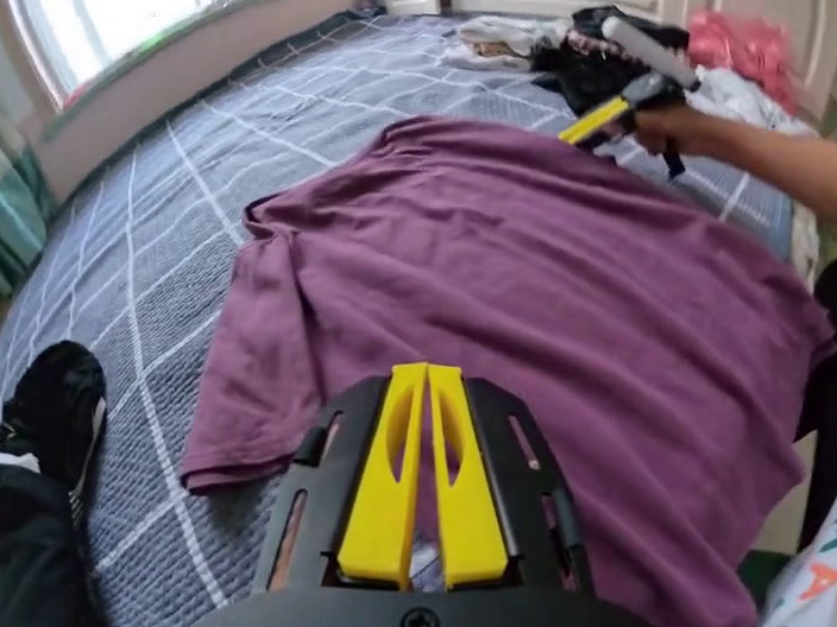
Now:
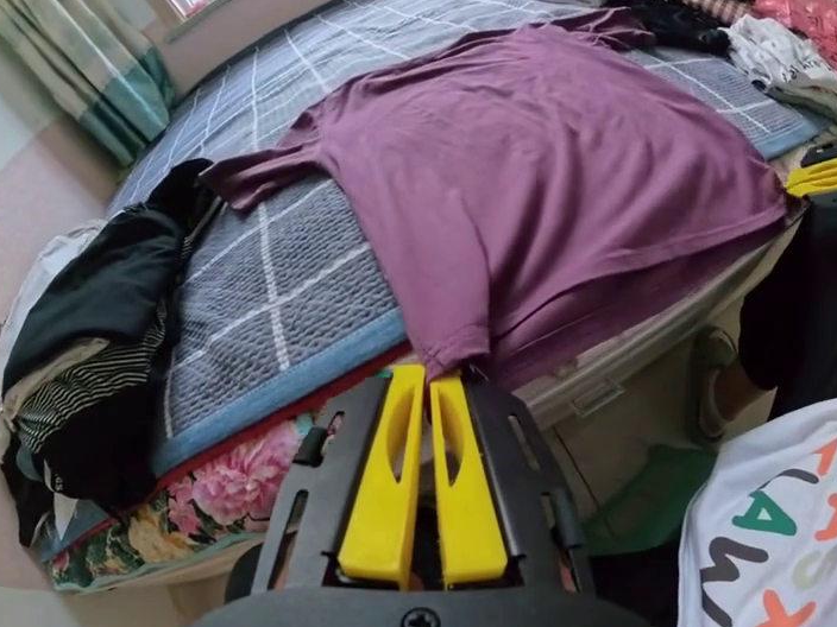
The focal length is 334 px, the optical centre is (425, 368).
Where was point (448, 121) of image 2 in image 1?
[431, 288]
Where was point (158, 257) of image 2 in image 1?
[49, 569]
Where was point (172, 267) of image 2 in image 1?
[73, 573]
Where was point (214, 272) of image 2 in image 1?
[132, 571]
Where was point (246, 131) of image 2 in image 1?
[121, 278]
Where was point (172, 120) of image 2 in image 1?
[49, 237]
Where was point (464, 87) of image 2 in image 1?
[426, 212]
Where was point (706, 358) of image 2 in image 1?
hidden
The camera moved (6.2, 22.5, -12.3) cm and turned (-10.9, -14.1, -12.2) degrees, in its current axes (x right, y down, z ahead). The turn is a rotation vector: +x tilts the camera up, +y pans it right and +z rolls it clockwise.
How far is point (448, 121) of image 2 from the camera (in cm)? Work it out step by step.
Same point in image 1: (431, 288)
Lens distortion: too large to triangulate
Depth ≈ 38.7 cm
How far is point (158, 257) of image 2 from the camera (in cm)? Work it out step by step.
Same point in image 1: (49, 569)
Lens distortion: too large to triangulate
Depth ≈ 36.0 cm
